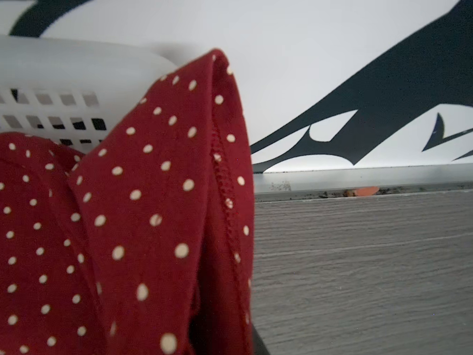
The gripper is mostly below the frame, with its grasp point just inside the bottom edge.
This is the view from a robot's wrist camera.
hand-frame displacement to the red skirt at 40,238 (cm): left by 8.8, up by 1.3 and forward by 4.8
